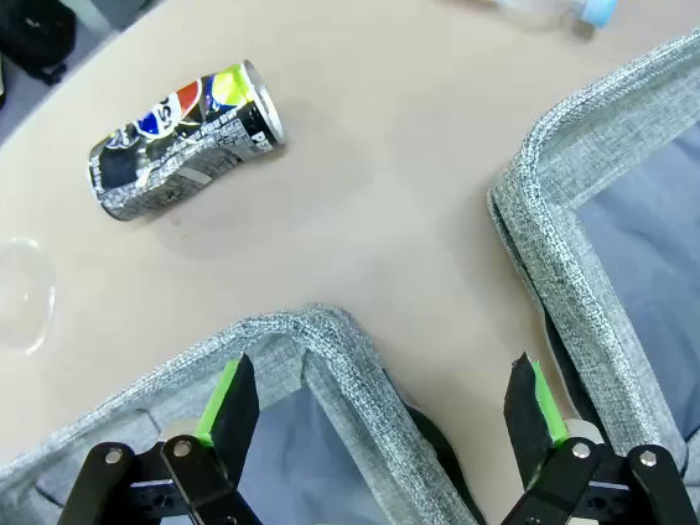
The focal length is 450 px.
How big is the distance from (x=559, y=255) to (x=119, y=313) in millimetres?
260

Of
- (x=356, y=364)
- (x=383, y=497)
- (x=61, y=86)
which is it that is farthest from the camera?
(x=61, y=86)

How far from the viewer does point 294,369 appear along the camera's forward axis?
24.2 cm

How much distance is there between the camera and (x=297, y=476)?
24.0 cm

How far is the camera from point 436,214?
0.26m

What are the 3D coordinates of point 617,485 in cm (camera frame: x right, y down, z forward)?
(6.5, 5.4, 8.6)

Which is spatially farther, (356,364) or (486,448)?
(486,448)

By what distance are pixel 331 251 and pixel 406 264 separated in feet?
0.15

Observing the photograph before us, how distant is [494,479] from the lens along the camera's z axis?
0.24 meters

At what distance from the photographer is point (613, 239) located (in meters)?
0.25

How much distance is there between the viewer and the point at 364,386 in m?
0.19

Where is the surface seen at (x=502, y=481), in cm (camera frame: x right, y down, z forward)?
(9.3, 13.3, 24.1)

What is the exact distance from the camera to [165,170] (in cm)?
24.0

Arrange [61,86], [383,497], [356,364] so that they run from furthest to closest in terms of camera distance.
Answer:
[61,86]
[383,497]
[356,364]

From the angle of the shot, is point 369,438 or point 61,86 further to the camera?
point 61,86

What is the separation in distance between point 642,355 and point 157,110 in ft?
1.08

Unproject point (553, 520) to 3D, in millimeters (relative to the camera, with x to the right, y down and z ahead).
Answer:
(42, 53, 75)

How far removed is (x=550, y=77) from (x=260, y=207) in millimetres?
211

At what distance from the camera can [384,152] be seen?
0.879ft

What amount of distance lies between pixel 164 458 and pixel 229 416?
0.089ft

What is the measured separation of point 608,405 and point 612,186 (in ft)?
0.46

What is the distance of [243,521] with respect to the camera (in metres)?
0.08
